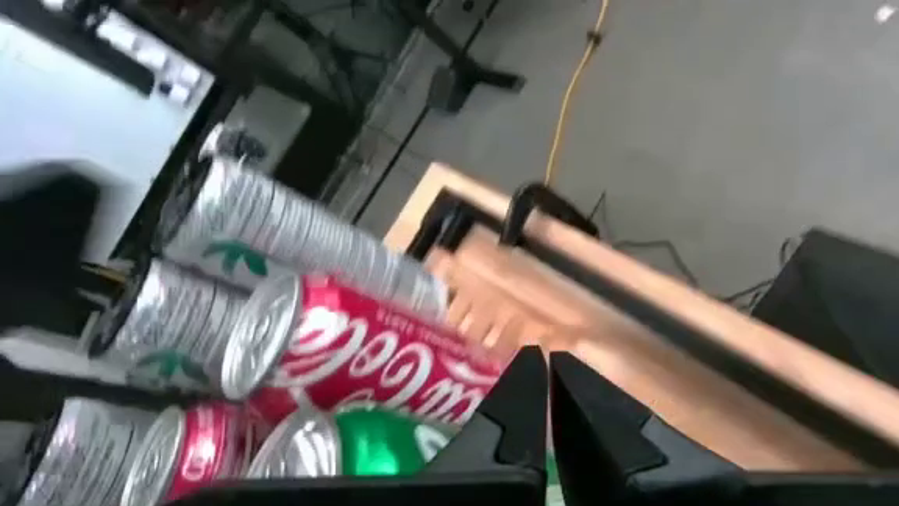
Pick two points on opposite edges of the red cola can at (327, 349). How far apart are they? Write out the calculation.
True size ~ 11.2 cm
Endpoints: (225, 349), (481, 349)
Size in the image = 481 - 225 = 256 px
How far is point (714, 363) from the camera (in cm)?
37.0
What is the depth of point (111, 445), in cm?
23.9
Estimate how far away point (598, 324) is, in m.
0.457
